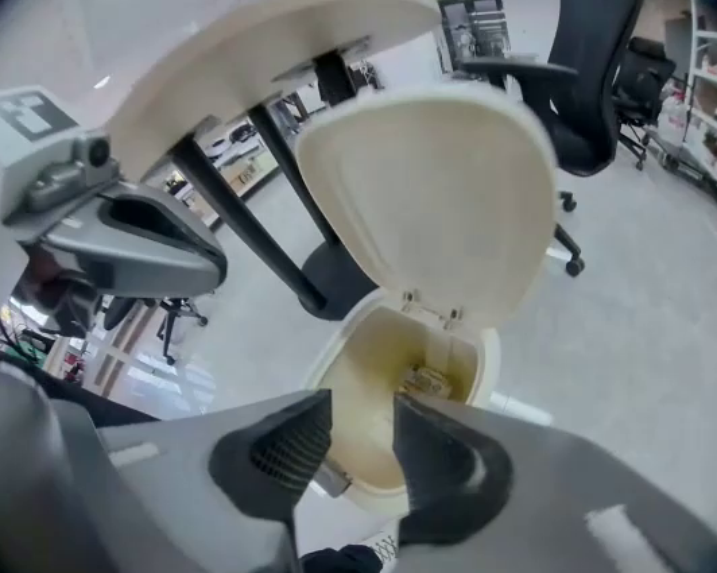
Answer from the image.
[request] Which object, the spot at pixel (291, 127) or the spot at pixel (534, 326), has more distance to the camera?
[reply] spot at pixel (291, 127)
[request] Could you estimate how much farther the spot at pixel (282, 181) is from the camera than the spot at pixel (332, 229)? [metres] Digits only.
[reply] 1.14
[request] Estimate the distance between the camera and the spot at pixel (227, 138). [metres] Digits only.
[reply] 1.89
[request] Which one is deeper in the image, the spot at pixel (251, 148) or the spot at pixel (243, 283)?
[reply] spot at pixel (251, 148)
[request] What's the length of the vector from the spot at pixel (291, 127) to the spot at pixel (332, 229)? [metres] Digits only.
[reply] 3.13
